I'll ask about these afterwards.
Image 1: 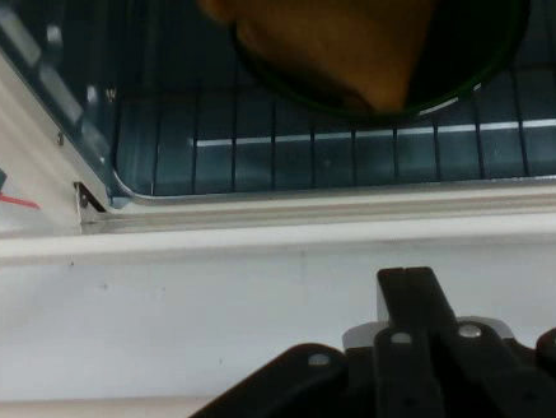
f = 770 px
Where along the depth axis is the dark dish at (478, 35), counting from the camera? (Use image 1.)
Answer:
0.40 m
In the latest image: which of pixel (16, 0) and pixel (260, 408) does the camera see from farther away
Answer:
pixel (16, 0)
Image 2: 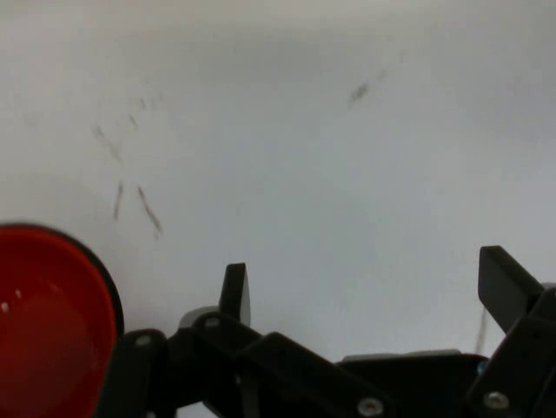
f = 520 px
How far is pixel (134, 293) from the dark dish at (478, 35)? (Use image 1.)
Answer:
0.25 m
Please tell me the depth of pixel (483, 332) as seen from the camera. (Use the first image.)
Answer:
0.15 m
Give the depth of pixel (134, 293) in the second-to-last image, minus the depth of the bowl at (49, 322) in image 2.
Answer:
0.09 m
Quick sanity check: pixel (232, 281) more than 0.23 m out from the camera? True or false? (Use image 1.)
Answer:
true
